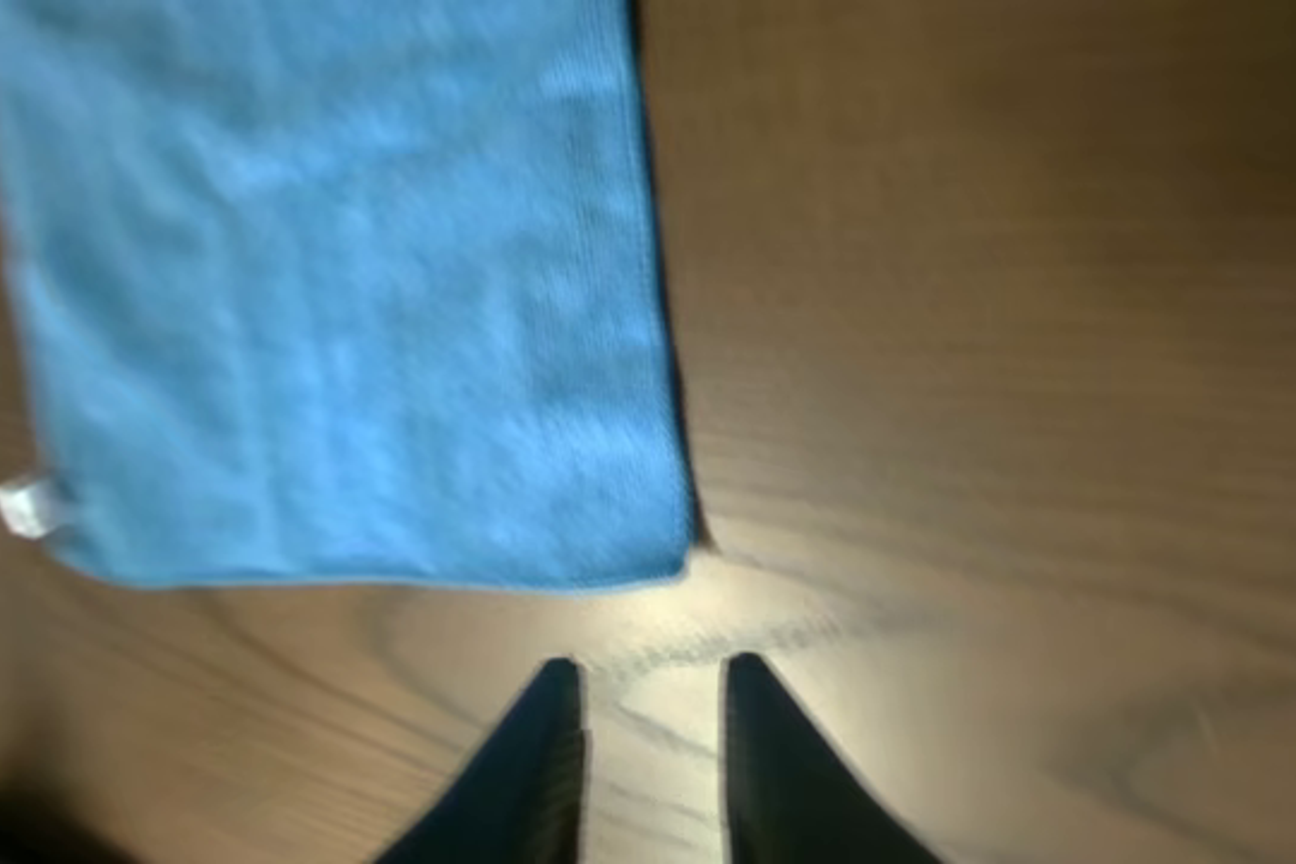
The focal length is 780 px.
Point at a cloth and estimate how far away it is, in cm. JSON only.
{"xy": [322, 195], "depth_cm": 26.3}
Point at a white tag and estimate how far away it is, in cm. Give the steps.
Pixel: (22, 495)
Endpoints: (15, 477), (44, 535)
Size in the image = √((44 − 15)² + (535 − 477)²) = 65 px
Physical size ≈ 3.0 cm
Distance = focal length × physical size / size in the image = 780 × 3.0 / 65 = 36.0 cm
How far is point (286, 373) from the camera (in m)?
0.281
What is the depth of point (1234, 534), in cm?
17.6
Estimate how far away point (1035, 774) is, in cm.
20.0
